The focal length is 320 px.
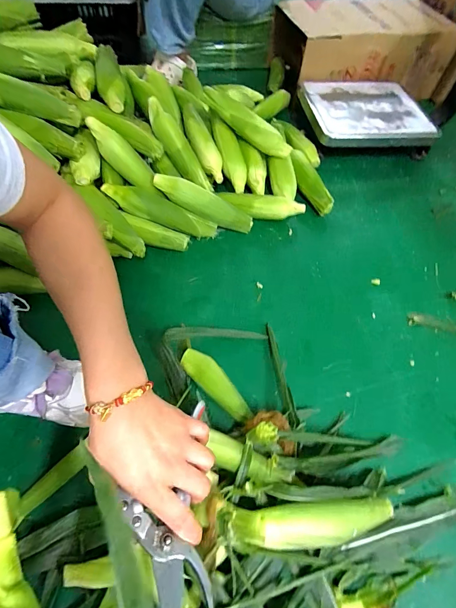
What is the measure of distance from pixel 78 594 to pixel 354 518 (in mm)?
352

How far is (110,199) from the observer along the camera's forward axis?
66.0 cm

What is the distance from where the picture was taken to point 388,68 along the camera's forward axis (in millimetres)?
983

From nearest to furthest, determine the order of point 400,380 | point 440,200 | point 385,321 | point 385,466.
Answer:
point 385,466
point 400,380
point 385,321
point 440,200

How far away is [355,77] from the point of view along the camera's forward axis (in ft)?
3.280

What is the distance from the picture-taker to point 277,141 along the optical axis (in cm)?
73.5

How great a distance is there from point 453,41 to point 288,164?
78.4cm

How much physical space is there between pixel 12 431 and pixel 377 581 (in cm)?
55.8

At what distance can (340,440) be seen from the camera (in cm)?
49.7

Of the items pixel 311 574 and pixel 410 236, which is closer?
pixel 311 574

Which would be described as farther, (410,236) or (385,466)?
(410,236)

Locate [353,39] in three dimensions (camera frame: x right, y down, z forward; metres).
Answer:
(0.352, -0.748, 0.877)

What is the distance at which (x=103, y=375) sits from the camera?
290 millimetres

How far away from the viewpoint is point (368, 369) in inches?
23.47

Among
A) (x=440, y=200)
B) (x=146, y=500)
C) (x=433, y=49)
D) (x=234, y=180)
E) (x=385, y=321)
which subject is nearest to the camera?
(x=146, y=500)

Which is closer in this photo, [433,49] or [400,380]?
[400,380]

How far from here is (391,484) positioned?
48.1cm

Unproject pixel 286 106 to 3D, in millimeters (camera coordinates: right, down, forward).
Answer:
(186, -629, 1001)

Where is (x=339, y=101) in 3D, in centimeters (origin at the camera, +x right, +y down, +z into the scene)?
(32.1, -58.4, 90.4)

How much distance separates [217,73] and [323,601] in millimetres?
1448

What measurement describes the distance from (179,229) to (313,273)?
305 millimetres

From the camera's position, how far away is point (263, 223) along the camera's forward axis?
0.764m

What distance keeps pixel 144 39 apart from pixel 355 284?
1.029 metres
